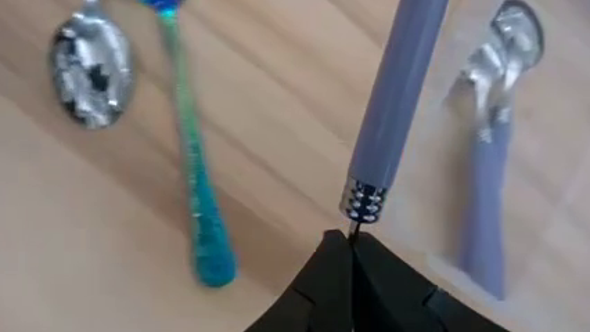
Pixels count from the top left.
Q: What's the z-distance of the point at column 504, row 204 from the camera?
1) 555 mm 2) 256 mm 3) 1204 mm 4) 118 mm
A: 2)
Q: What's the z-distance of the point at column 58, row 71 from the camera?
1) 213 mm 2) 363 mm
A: 1)
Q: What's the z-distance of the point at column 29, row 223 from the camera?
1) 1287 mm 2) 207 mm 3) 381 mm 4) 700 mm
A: 2)
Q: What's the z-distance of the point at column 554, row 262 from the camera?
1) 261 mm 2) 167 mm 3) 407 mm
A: 1)
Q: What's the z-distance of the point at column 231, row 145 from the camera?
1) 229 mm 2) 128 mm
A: 1)
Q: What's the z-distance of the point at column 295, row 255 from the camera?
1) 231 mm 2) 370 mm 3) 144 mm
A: 1)
